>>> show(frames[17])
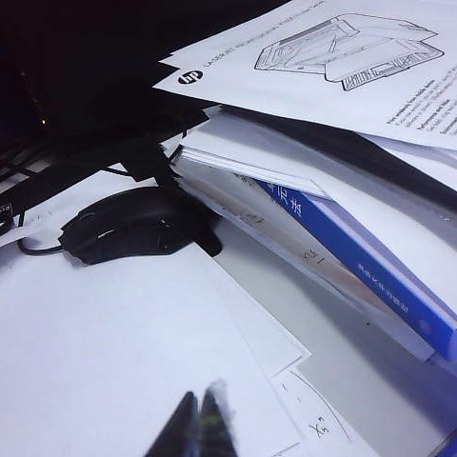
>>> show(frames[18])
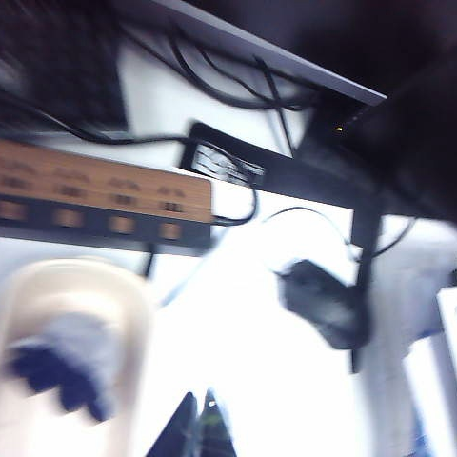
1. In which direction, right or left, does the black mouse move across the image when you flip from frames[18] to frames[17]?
Left.
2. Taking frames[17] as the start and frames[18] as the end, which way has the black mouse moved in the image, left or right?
Right.
